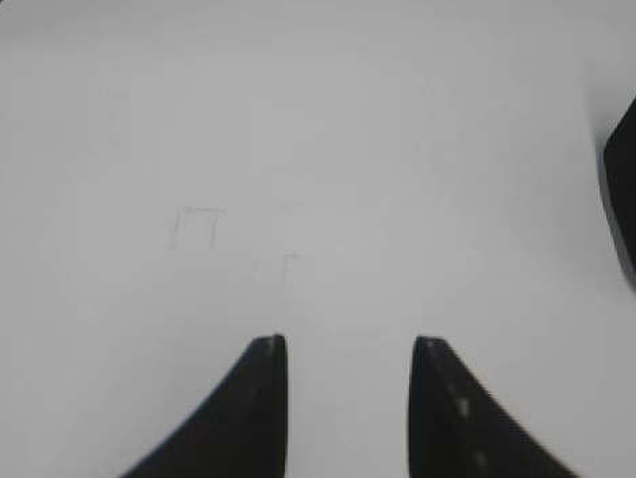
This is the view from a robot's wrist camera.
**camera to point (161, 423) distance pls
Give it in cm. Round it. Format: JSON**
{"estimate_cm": 28}

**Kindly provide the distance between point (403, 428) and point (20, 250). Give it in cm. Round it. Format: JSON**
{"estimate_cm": 20}

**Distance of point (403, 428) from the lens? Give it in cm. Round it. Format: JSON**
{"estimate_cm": 29}

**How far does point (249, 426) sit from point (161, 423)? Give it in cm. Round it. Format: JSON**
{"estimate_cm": 21}

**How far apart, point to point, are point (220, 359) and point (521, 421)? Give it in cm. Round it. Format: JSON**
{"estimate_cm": 13}

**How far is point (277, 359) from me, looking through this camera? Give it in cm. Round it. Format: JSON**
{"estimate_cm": 11}

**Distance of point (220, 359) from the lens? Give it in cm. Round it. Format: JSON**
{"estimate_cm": 30}

